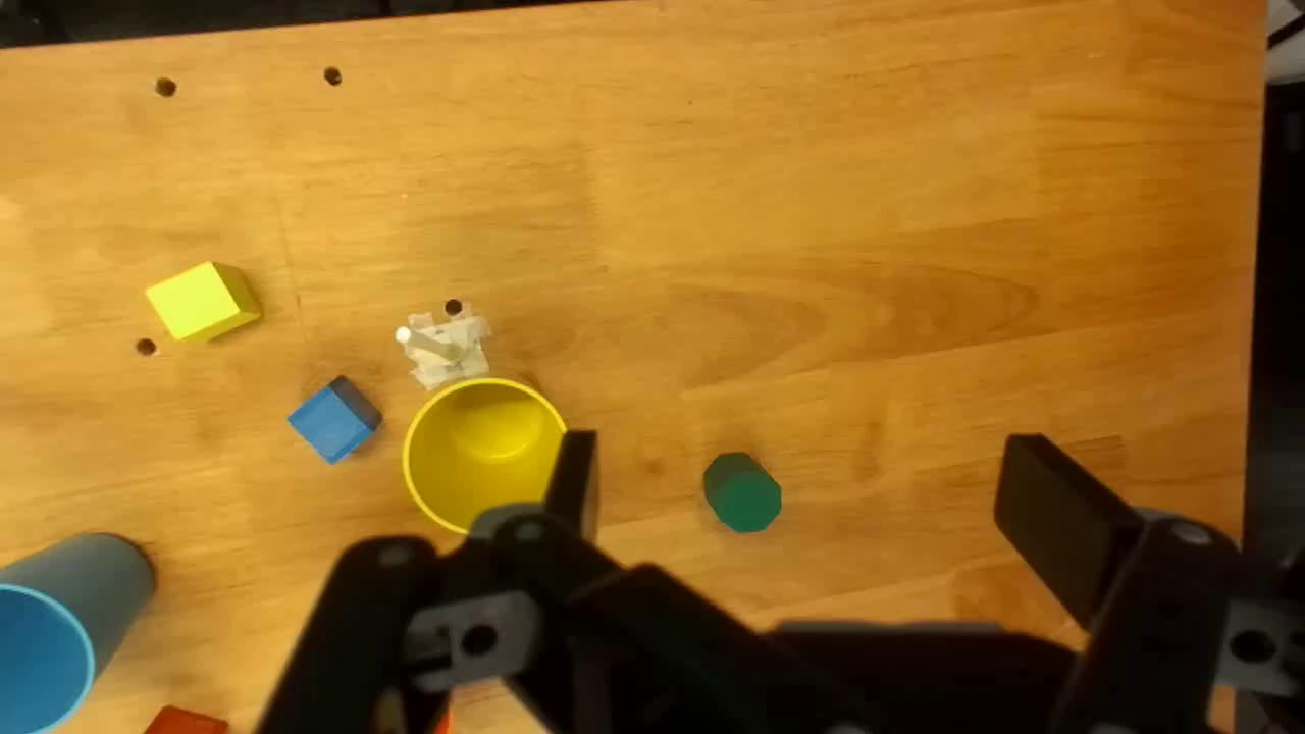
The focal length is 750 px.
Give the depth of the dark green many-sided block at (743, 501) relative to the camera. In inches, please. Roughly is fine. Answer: Approx. 17 inches.
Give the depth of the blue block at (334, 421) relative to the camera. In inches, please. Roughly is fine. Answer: Approx. 15 inches.
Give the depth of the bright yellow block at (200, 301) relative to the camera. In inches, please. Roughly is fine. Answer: Approx. 15 inches.
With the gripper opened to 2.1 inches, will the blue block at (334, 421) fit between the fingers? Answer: Yes.
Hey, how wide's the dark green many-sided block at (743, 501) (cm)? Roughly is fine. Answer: Approx. 5 centimetres.
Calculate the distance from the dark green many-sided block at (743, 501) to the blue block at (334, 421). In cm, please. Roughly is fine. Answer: Approx. 23 centimetres.
